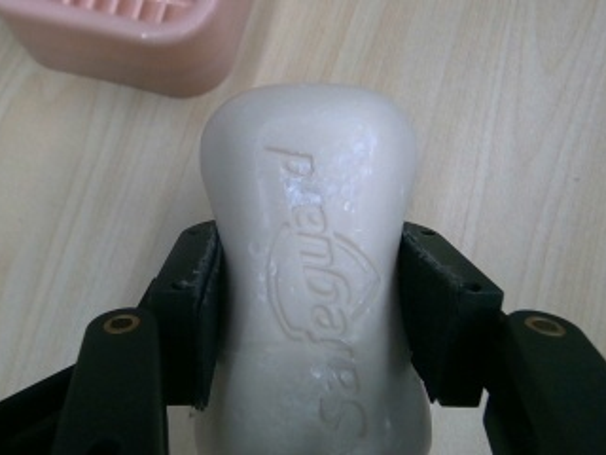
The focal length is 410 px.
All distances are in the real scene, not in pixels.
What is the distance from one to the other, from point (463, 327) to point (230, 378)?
0.041m

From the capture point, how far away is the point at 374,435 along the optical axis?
2.78 inches

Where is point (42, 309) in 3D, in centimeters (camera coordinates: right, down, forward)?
(-9.2, 2.9, 13.8)

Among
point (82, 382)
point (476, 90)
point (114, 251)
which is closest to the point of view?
point (82, 382)

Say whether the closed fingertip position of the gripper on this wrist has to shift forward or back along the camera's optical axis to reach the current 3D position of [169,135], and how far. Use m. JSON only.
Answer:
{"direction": "forward", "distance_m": 0.038}

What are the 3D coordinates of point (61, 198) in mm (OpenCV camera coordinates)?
(-89, -11, 145)

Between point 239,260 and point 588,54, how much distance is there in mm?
173

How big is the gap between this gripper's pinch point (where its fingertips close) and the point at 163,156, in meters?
0.073

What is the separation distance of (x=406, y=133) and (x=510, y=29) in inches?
4.77

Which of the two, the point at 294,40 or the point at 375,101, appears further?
the point at 294,40

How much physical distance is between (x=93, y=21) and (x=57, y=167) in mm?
55

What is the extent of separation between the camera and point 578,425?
50 millimetres

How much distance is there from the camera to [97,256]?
0.143 metres

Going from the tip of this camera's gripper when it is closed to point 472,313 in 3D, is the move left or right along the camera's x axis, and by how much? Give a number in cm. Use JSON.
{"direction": "right", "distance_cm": 2.7}

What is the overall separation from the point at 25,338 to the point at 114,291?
0.035 meters

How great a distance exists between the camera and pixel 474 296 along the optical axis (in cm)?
6.9

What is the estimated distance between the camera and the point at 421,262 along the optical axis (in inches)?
3.17

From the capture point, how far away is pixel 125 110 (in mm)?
153

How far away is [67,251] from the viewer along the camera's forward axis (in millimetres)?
142

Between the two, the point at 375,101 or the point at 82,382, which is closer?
the point at 82,382

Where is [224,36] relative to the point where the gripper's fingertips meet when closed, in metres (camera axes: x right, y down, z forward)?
(-0.028, -0.074, 0.027)

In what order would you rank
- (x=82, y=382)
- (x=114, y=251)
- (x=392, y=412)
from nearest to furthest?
1. (x=82, y=382)
2. (x=392, y=412)
3. (x=114, y=251)

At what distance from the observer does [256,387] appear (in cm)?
7.0

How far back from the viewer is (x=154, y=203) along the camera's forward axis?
0.147 metres

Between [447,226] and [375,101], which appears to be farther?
[447,226]

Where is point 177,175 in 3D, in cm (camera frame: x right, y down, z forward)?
(-4.7, -1.9, 15.0)
